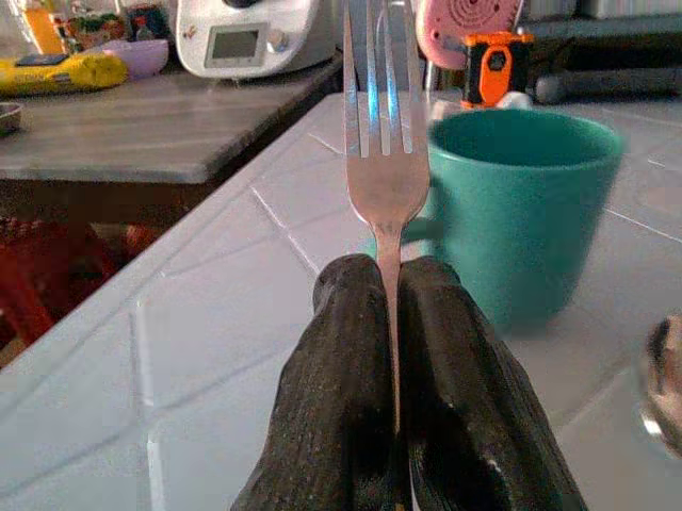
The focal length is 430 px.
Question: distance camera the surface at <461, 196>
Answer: 0.174 m

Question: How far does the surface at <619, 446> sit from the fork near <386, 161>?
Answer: 0.137 m

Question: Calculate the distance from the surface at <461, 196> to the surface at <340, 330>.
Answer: 0.121 m

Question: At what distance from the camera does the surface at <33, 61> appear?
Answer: 0.892 m

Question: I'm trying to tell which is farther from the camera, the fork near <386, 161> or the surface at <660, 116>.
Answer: the surface at <660, 116>

